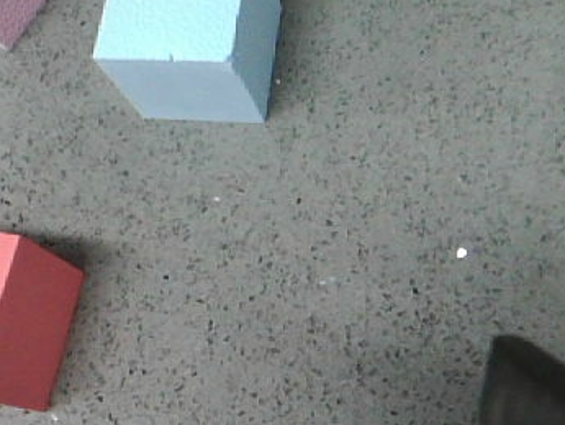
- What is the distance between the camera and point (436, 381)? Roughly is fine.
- Maybe 31 centimetres.
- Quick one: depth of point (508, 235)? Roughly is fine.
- Estimated at 33 centimetres.
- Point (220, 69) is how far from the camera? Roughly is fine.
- Estimated at 31 centimetres.
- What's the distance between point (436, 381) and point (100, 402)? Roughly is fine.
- Best guess: 14 centimetres.
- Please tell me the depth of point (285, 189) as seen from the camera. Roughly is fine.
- Estimated at 35 centimetres.
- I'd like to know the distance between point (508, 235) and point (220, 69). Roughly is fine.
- Around 13 centimetres.
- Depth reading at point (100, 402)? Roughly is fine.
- It's 34 centimetres away.
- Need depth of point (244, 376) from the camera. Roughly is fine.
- Looks like 33 centimetres.
